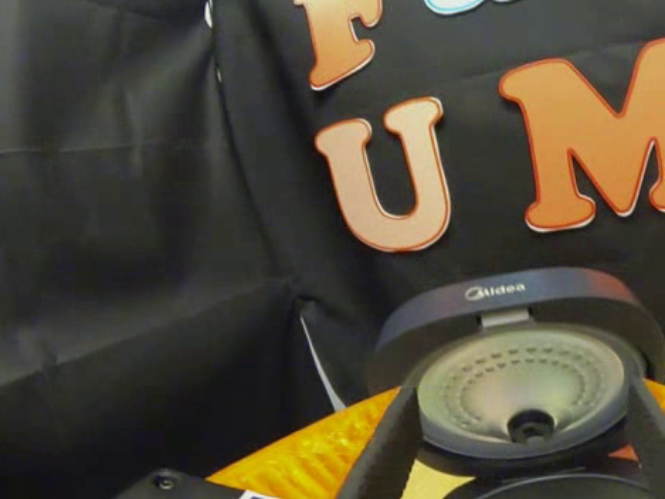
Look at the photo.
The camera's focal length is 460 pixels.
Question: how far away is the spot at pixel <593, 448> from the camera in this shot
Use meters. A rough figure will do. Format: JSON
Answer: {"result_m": 0.33}

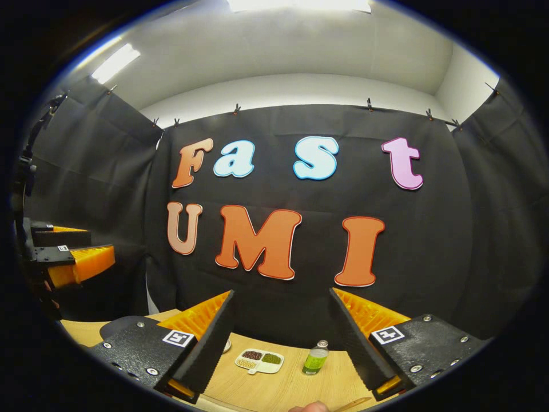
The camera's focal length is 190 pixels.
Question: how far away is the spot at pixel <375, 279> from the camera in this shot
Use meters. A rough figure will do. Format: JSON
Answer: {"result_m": 0.55}

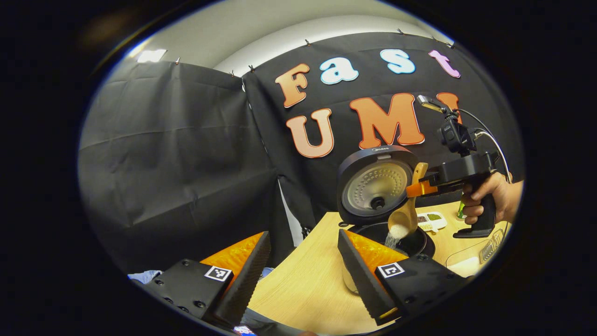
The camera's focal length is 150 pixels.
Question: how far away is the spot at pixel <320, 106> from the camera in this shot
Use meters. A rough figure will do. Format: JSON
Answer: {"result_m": 0.80}

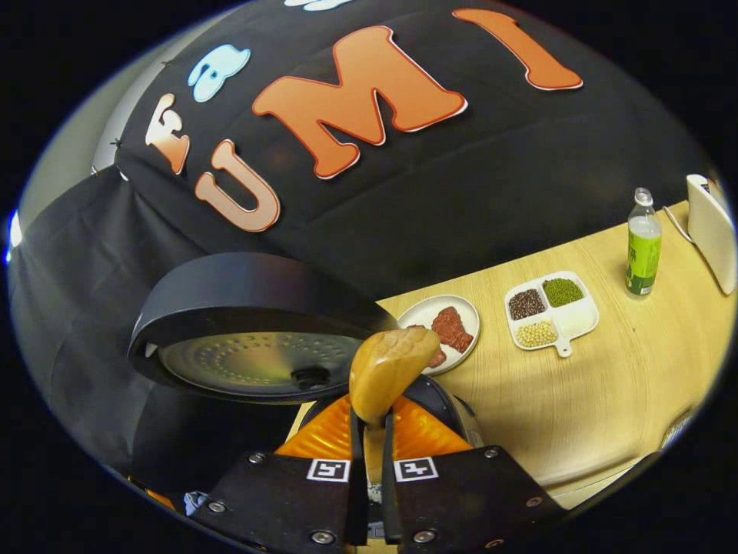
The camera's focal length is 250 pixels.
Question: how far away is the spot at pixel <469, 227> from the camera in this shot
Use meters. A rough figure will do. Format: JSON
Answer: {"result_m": 0.51}

